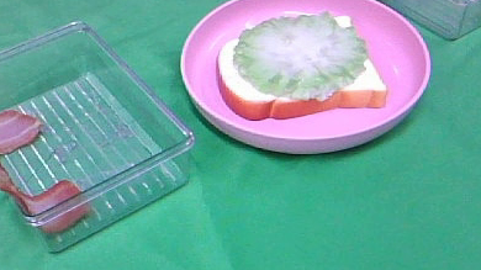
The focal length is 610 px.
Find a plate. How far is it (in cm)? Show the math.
Location: (396, 46)
Edge pixels: (181, 69), (429, 69)
Apparent span = 429 − 181 = 248 px
Physical span ≈ 20.7 cm
Distance = focal length × physical span ÷ apparent span = 610 × 20.7 ÷ 248 = 50.9 cm
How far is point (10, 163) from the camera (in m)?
0.504
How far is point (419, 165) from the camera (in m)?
0.476
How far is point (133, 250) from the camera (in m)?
0.439
